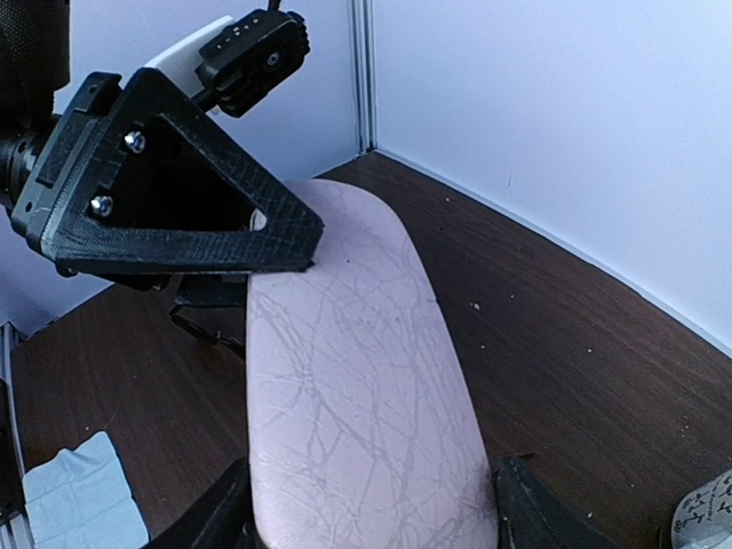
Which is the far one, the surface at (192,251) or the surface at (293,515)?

The surface at (192,251)

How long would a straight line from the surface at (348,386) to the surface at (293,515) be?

3.4cm

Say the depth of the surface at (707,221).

33.5cm

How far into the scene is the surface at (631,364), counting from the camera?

35.1cm

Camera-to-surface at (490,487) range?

8.3cm

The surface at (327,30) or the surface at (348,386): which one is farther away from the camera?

The surface at (327,30)

